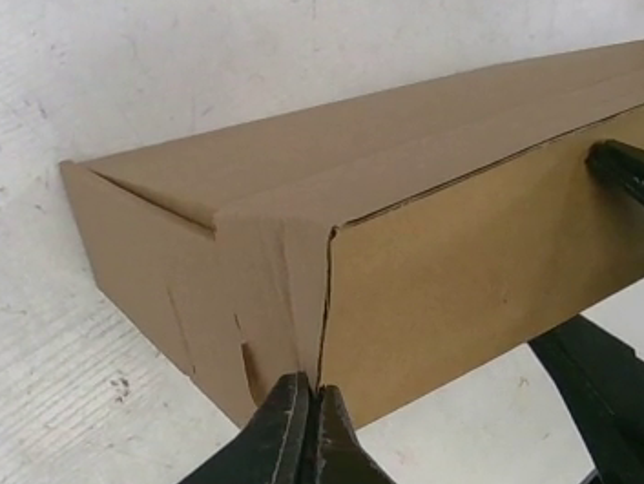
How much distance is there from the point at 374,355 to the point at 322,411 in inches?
2.81

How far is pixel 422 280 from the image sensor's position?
0.640 ft

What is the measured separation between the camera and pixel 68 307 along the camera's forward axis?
32.8 centimetres

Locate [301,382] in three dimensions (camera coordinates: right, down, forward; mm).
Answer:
(-4, 28, 141)

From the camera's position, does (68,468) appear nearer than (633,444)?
No

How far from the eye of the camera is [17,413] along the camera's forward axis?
321 mm

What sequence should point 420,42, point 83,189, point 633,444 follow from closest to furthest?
point 633,444 → point 83,189 → point 420,42

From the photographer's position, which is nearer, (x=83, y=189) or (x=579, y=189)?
(x=579, y=189)

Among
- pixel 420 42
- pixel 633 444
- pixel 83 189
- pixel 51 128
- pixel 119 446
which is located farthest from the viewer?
pixel 420 42

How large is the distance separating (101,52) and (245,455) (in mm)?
271

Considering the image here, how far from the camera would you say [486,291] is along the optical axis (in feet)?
0.688

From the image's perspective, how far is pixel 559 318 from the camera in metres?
0.230

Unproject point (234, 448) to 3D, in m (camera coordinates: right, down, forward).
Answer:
(-0.013, 0.030, 0.102)

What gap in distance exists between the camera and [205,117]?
0.353 m

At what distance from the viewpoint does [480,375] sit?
45.2 cm

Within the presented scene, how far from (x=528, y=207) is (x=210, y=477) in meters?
0.150

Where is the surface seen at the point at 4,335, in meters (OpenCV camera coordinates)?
(-0.141, 0.041, 0.316)

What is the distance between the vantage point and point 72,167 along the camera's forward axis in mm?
308

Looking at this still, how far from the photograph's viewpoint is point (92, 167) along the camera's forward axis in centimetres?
29.9

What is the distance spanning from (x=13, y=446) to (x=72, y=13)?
19.4cm

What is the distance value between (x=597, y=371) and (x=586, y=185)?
0.061 metres

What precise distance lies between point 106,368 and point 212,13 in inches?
6.88
